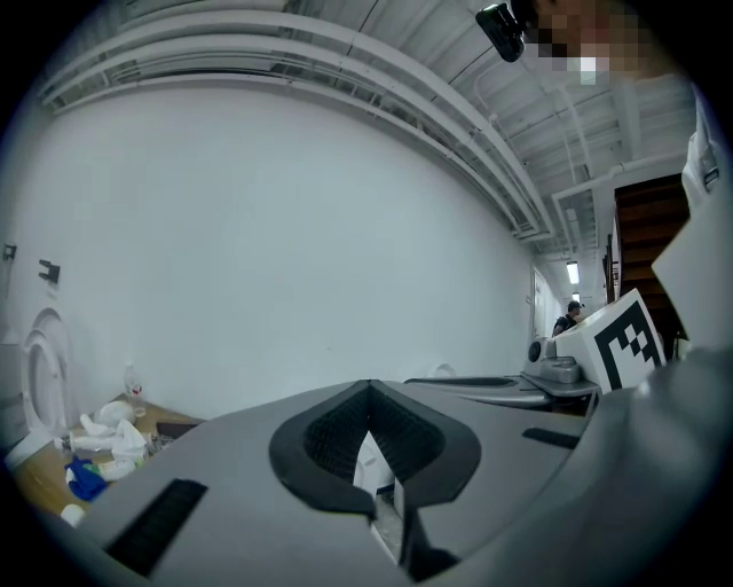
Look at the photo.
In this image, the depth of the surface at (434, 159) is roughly 119 cm.
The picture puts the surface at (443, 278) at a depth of 107 cm.
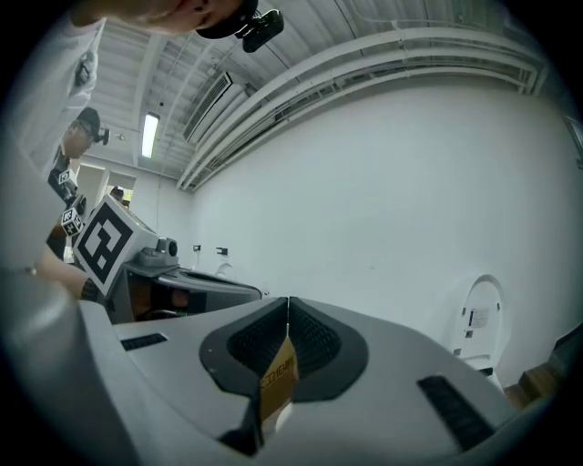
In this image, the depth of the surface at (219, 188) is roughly 216 cm.
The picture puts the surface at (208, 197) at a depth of 243 cm.
